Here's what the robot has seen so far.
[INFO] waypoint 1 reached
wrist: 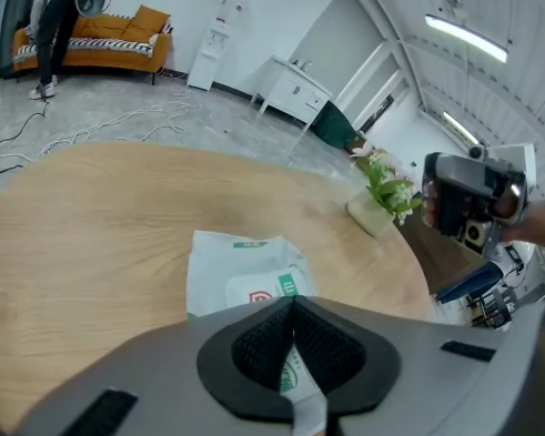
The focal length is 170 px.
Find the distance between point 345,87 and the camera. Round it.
roughly 286 cm

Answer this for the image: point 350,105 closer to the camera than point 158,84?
nope

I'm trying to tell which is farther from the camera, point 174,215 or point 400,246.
point 400,246

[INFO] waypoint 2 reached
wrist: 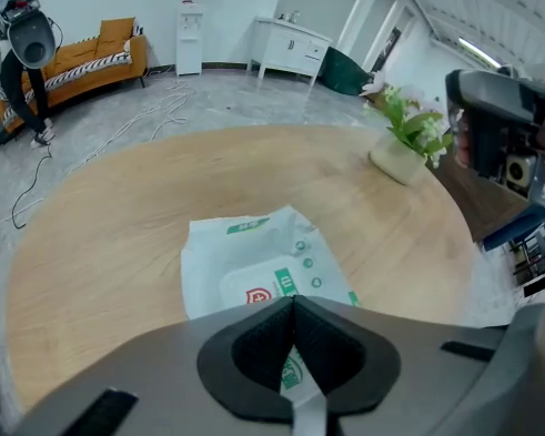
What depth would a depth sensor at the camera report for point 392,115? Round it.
roughly 26 cm

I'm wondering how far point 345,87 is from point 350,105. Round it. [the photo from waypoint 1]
roughly 55 cm

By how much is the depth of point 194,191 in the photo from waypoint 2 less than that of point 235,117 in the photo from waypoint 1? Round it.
150 cm

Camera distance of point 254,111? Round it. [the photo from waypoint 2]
roughly 131 cm

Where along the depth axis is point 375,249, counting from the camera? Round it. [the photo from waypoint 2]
roughly 20 cm

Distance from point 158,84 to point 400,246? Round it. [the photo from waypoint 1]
roughly 252 cm

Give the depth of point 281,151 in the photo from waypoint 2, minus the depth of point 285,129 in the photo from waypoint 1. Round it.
-203 cm

